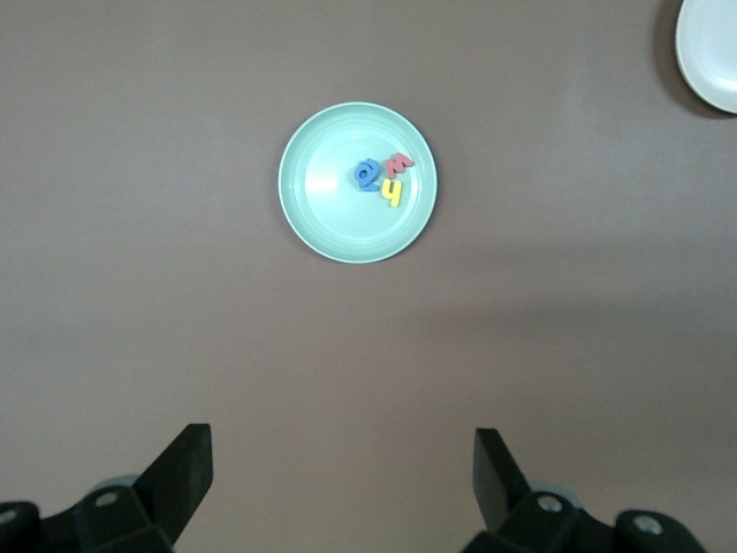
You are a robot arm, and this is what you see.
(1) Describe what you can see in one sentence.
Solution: A mint-green plate holding blue, yellow and red character-shaped pieces sits on a plain greyish-brown surface, with part of a white plate at the upper right and black gripper parts at the bottom.
(2) Camera distance of the green plate at (x=334, y=218) in metres? Use a full sentence.
Solution: In this image, the depth of the green plate at (x=334, y=218) is roughly 0.586 meters.
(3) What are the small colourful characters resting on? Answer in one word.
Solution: Plate
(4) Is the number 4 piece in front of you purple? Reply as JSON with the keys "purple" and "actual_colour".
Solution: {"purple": false, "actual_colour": "yellow"}
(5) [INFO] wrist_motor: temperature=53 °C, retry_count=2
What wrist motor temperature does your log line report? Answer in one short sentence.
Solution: The wrist motor temperature is 53 °C.
(6) what depth is point (x=328, y=452) at
(Unit: metres) Tell me briefly.
Solution: The distance from the camera to point (x=328, y=452) is 0.646 meters.
